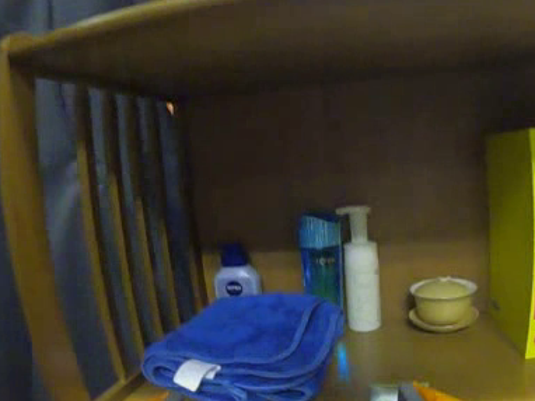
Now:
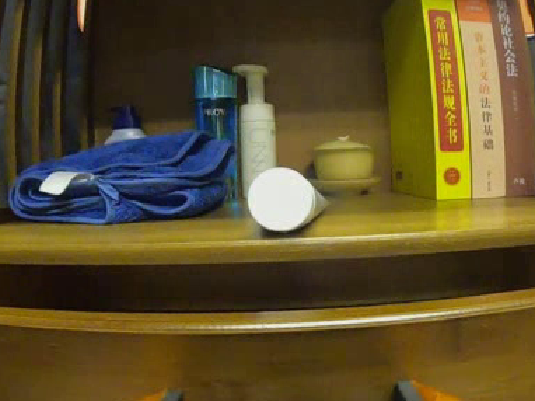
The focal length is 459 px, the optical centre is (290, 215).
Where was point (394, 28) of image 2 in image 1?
[498, 165]
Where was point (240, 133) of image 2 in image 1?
[345, 280]
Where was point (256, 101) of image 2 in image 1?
[360, 242]
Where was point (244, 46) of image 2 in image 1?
[345, 173]
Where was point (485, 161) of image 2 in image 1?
out of view
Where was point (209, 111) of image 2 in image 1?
[315, 260]
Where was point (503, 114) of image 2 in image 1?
out of view
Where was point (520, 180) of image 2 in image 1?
out of view
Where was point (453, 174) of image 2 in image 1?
out of view
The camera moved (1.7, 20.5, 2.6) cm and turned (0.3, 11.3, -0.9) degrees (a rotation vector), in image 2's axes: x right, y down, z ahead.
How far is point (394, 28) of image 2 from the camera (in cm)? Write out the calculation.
Same point in image 1: (498, 165)
Lens distortion: too large to triangulate
Depth by eye ~ 52.9 cm
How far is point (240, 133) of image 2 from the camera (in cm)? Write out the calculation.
Same point in image 1: (345, 280)
Lens distortion: too large to triangulate
Depth by eye ~ 56.5 cm
